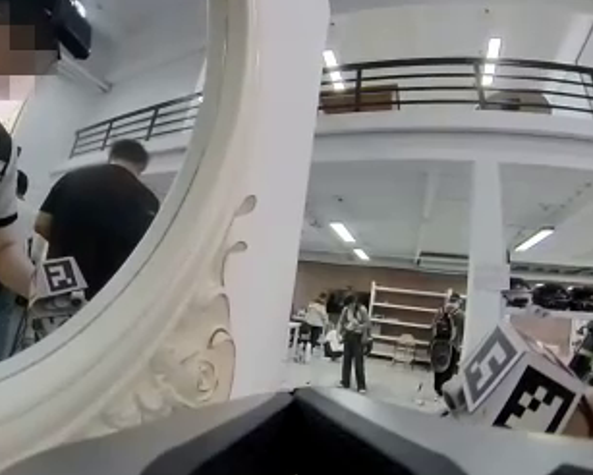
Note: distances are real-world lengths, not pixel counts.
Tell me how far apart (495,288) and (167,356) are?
91.20 inches

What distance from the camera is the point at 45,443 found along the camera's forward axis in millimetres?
120

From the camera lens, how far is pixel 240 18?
33.3cm

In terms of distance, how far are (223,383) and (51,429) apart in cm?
22.0

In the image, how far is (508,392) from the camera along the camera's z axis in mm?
156

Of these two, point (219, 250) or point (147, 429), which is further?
point (219, 250)

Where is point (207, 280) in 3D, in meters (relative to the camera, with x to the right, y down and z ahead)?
(-0.095, 0.047, 0.301)

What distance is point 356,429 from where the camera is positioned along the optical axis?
7.1 cm

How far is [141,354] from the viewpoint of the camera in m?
0.208

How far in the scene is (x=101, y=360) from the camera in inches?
7.19

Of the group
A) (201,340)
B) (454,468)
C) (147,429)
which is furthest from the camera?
(201,340)

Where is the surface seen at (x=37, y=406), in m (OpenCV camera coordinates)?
(-0.170, 0.110, 0.132)

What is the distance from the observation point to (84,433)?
0.148 metres

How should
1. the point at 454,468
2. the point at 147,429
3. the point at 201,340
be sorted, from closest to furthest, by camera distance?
1. the point at 454,468
2. the point at 147,429
3. the point at 201,340

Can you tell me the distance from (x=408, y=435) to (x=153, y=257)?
26.1cm

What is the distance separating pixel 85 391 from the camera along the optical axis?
0.159 meters

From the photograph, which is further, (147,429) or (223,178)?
(223,178)

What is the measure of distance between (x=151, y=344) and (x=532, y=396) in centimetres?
28.9

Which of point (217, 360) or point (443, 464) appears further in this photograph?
point (217, 360)

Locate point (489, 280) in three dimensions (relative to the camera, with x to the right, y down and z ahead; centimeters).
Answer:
(143.0, 30.3, 194.2)

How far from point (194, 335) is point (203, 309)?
0.095 ft

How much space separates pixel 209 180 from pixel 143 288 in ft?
0.451

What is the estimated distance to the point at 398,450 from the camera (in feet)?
0.194
